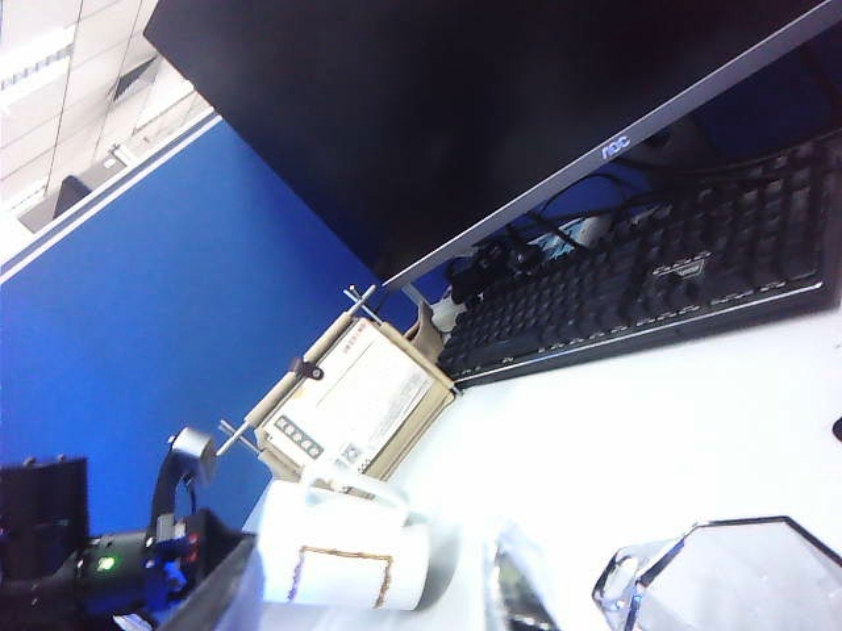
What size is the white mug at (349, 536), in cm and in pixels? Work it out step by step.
Real size ≈ 12.5 cm
Edge pixels: (258, 531), (428, 542)
Size in pixels = √((428 - 258)² + (542 - 531)²) = 170 px
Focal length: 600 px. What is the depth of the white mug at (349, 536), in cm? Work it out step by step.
Distance from the camera = focal length · real size / size in pixels = 600 · 12.5 / 170 = 44.1 cm
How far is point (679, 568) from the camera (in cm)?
23.3
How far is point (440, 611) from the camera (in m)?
0.442
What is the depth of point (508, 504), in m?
0.476
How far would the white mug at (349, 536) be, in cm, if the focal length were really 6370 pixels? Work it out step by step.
Distance from the camera = focal length · real size / size in pixels = 6370 · 12.5 / 170 = 468.4 cm
